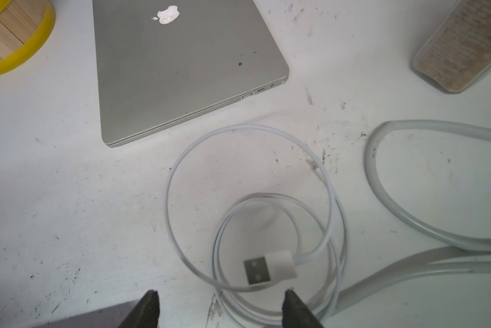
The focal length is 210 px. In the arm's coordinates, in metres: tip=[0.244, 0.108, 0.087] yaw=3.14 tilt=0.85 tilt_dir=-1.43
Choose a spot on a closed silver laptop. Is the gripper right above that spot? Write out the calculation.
Closed silver laptop: pixel (183, 63)
Spot straight below the gripper: (234, 288)
Offset right in the image: about -0.053 m
Offset up in the image: about 0.226 m
Image right, in the arm's axes = (cos(yaw), sin(yaw)) = (cos(3.14), sin(3.14)) = (-1.000, 0.002)
Image up, in the arm's axes = (-sin(yaw), cos(yaw)) = (-0.002, -1.000)
Move = offset right * image right + offset up * image up = -0.053 * (-1.000, 0.002) + 0.226 * (-0.002, -1.000) = (0.053, -0.226) m
Target = tip + move = (0.244, 0.108) + (0.053, -0.226) = (0.297, -0.118) m
Length of the move = sqrt(0.053^2 + (-0.226)^2) = 0.232 m
Lined up (within 0.02 m)? 0.232 >= 0.02, so no
